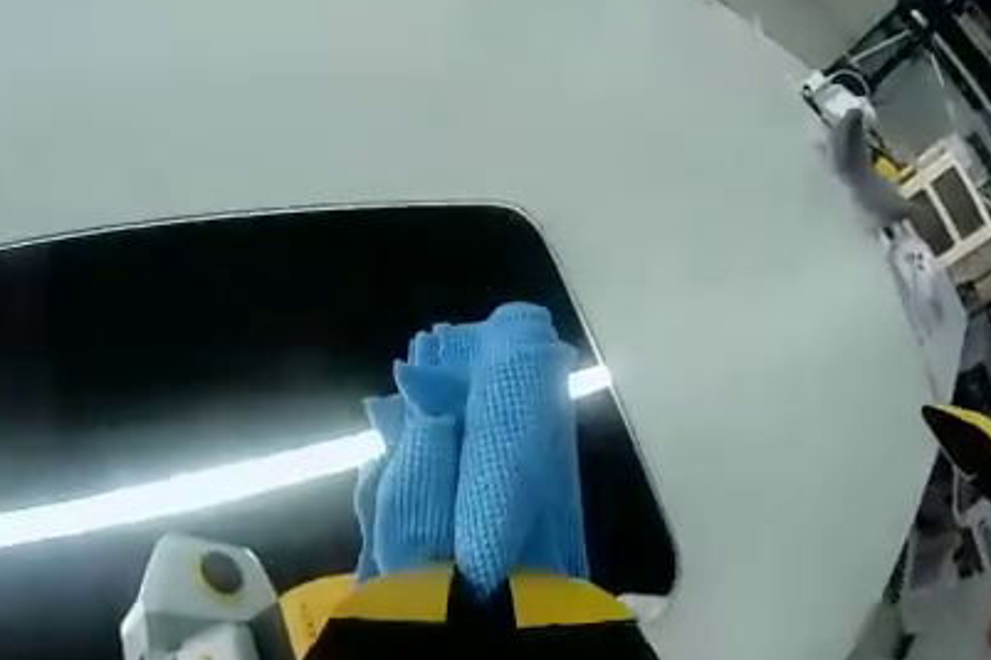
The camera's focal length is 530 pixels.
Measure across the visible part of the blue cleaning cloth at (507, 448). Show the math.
Actual size ≈ 5.0 cm
Opposite edges: (384, 456), (574, 445)
Size in pixels = √((574 - 384)² + (456 - 445)²) = 190 px
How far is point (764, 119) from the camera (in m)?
0.479
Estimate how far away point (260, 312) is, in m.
0.139
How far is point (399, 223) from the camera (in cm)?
17.4
